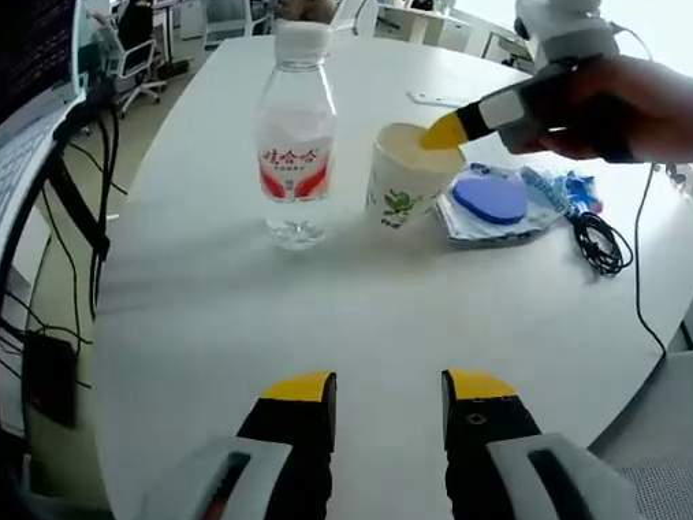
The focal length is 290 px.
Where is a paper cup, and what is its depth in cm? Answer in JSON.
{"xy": [410, 174], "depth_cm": 21.5}
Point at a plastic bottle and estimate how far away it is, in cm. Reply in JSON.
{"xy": [294, 132], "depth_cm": 15.1}
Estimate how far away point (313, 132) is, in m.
0.16
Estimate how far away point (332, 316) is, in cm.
20.8
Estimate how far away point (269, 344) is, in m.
0.18
